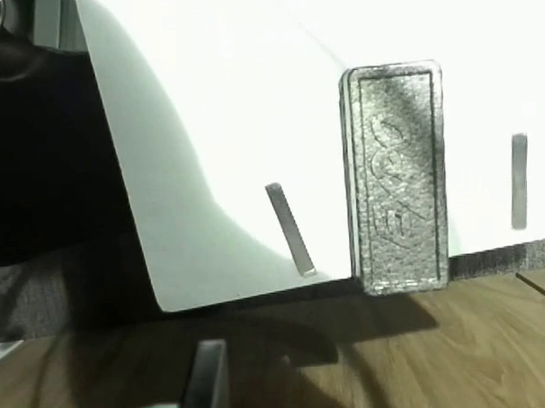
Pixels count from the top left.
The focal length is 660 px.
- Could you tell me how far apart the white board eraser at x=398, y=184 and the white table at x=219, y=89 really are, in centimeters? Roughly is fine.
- 12 cm
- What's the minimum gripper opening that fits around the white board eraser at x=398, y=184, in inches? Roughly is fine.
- 2 in
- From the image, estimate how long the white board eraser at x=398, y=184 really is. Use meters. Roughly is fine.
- 0.12 m
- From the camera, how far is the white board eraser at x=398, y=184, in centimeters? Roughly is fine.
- 36 cm
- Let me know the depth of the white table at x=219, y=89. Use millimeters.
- 384 mm
